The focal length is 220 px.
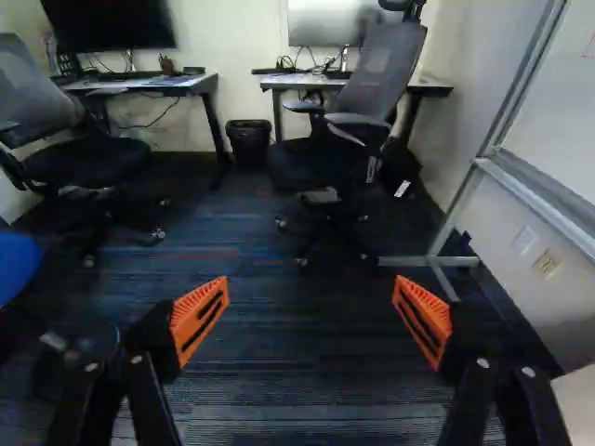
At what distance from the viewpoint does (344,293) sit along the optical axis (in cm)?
112.4

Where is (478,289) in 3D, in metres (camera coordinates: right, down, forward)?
(0.898, 0.301, 1.138)

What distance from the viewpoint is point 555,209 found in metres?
0.54

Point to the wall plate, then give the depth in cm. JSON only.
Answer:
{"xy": [548, 265], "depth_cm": 83.1}

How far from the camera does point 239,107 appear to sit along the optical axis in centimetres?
192.4

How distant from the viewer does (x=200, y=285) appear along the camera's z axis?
1.14m

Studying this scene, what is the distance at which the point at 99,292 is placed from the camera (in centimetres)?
109.6

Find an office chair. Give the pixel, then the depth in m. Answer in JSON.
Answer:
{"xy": [372, 83], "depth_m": 0.918}

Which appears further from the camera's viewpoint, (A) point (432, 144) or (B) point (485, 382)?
(A) point (432, 144)

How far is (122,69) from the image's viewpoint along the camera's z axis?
173.3 centimetres

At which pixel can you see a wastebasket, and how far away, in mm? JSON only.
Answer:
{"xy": [249, 144], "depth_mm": 1906}

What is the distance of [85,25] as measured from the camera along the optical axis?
4.539 ft

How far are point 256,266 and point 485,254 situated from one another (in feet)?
4.03

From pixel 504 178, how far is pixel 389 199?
43.61 inches

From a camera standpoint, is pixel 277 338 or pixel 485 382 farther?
pixel 277 338

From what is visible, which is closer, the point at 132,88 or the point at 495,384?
the point at 495,384

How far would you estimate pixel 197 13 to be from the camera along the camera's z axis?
59.98 inches

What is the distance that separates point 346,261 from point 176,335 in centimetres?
120.9

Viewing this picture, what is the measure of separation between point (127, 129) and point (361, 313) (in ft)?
8.47

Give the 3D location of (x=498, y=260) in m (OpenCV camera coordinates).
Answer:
(0.944, 0.142, 1.067)
